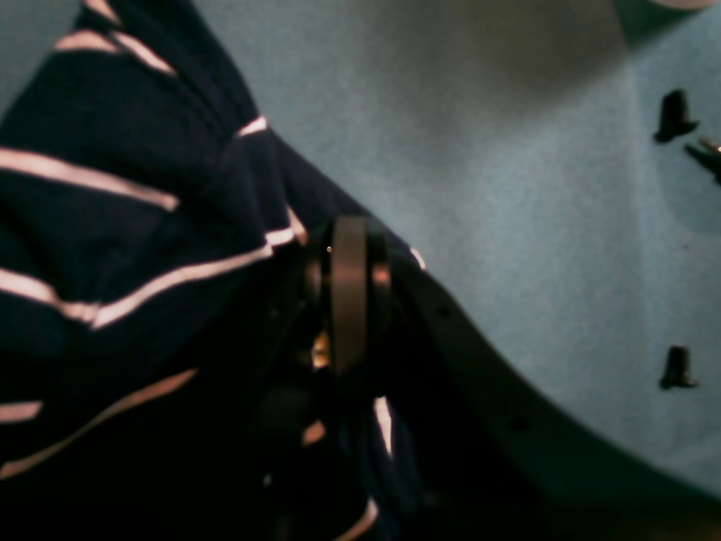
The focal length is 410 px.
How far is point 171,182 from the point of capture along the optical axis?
0.322 ft

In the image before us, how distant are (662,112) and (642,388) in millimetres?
96

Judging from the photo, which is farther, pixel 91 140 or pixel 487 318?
pixel 487 318

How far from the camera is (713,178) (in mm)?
146

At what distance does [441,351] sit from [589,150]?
3.96 inches

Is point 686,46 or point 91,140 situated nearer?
point 91,140

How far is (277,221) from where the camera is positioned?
10.6cm

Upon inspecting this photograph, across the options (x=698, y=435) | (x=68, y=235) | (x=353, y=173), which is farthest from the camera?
(x=698, y=435)

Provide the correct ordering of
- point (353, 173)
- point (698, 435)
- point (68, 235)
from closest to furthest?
point (68, 235)
point (353, 173)
point (698, 435)

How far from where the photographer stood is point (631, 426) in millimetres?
148

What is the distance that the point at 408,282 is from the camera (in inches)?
3.53

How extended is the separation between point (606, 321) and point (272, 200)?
11.8 cm

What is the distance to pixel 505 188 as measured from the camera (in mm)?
126

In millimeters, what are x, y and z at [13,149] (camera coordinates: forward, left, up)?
(93, 79, 28)

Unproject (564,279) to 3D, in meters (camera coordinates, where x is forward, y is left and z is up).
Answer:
(0.135, -0.067, -0.003)

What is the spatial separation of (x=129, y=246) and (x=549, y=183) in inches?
4.78

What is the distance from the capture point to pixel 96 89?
0.095 meters

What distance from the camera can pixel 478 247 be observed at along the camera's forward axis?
0.414 ft

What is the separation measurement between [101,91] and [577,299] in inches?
5.83

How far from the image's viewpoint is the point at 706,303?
151 millimetres

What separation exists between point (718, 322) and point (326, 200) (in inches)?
6.05

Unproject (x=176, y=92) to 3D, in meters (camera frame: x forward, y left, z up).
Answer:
(0.097, 0.044, 0.042)

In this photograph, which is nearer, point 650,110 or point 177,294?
point 177,294
